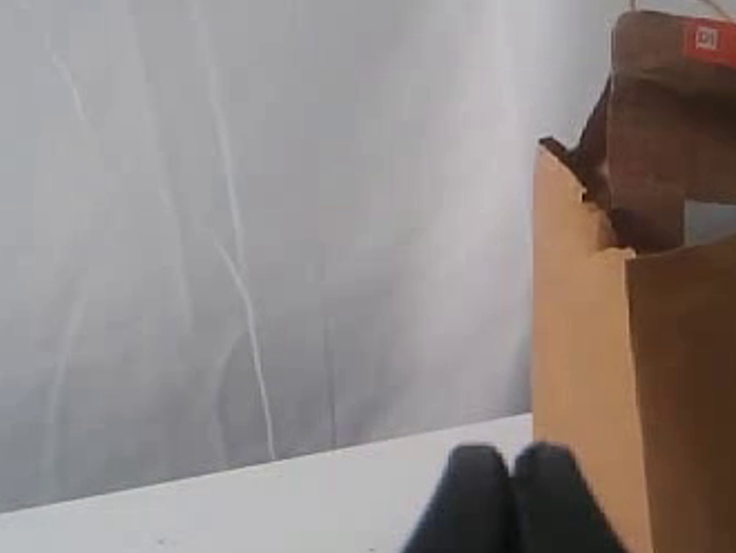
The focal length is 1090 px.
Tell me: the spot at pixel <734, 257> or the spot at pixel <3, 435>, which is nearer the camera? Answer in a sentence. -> Of the spot at pixel <734, 257> and the spot at pixel <3, 435>, nearest the camera position is the spot at pixel <734, 257>.
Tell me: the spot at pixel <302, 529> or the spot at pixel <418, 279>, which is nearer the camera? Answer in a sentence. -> Of the spot at pixel <302, 529> and the spot at pixel <418, 279>, nearest the camera position is the spot at pixel <302, 529>.
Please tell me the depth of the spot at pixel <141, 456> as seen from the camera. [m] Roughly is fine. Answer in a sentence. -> In camera coordinates, the spot at pixel <141, 456> has a depth of 0.81 m.
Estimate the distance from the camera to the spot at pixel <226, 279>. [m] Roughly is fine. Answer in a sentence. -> In camera coordinates, the spot at pixel <226, 279> has a depth of 0.78 m.
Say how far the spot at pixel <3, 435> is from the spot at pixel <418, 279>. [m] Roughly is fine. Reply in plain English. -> Straight-line distance, the spot at pixel <3, 435> to the spot at pixel <418, 279>: 0.30 m.
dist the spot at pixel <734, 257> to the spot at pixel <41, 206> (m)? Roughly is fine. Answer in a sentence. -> The vector from the spot at pixel <734, 257> to the spot at pixel <41, 206> has a length of 0.58 m.
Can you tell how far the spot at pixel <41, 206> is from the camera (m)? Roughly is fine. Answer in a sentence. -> The spot at pixel <41, 206> lies at roughly 0.75 m from the camera.
